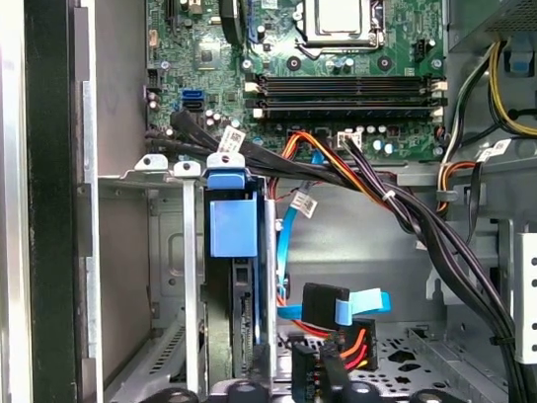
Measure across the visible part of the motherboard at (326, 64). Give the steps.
Physical span ≈ 24.5 cm
Endpoints: (147, 64), (443, 64)
Span in pixels = 443 - 147 = 296 px
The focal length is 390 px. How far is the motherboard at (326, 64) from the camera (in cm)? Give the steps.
Distance = focal length * physical span / span in pixels = 390 * 24.5 / 296 = 32.3 cm
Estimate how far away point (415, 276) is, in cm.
34.4
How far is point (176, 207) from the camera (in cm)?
33.6
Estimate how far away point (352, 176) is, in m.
0.27
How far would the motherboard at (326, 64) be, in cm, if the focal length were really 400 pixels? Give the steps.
Distance = focal length * physical span / span in pixels = 400 * 24.5 / 296 = 33.1 cm
